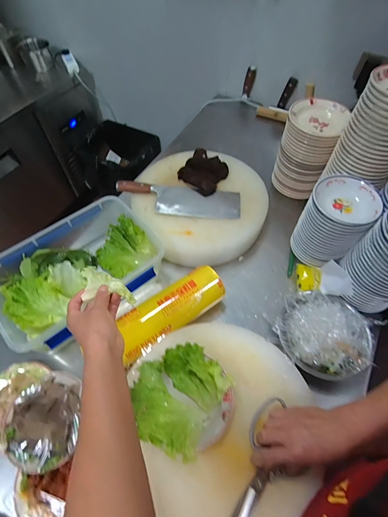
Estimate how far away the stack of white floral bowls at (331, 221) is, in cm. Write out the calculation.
Edges: (359, 179), (315, 266)
True size: about 23.1 cm
Apparent size = sqrt((359 - 315)^2 + (266 - 179)^2) = 97 px
Focal length: about 270 px
Depth = focal length * true size / apparent size = 270 * 23.1 / 97 = 64.3 cm
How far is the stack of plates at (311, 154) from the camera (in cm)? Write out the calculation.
Edges: (327, 99), (279, 193)
True size: about 29.6 cm
Apparent size = sqrt((327 - 279)^2 + (193 - 99)^2) = 106 px
Depth = focal length * true size / apparent size = 270 * 29.6 / 106 = 75.4 cm
